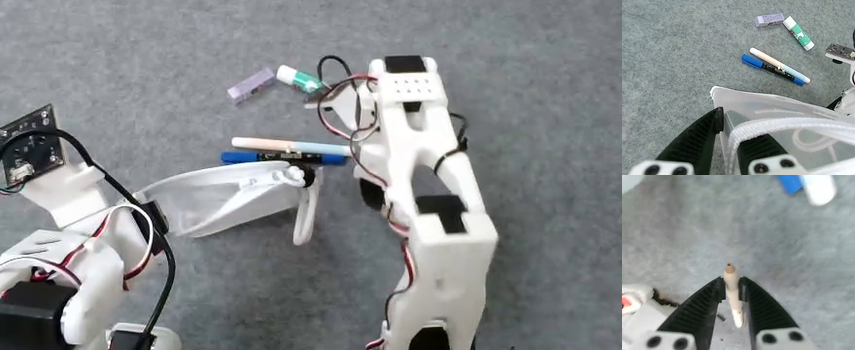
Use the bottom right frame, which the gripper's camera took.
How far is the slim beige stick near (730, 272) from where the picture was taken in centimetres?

The slim beige stick near (730, 272) sits about 11.9 centimetres away.

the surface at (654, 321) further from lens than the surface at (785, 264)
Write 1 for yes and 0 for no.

1

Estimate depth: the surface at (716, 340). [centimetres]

I'd estimate 26.8 centimetres.

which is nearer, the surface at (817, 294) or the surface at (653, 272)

That would be the surface at (817, 294).

